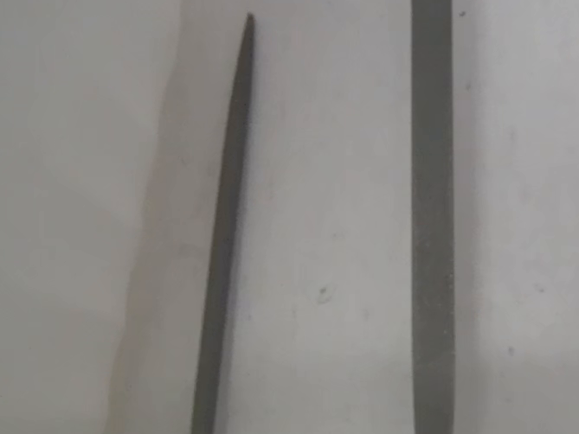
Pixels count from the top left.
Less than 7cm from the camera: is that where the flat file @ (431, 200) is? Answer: no
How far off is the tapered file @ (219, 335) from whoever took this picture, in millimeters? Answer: 112mm
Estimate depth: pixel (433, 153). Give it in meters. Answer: 0.110m
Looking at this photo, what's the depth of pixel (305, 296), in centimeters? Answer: 11.1cm
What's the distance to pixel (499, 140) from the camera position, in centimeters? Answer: 11.0cm
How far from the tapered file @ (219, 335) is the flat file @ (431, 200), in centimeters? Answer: 4.7cm
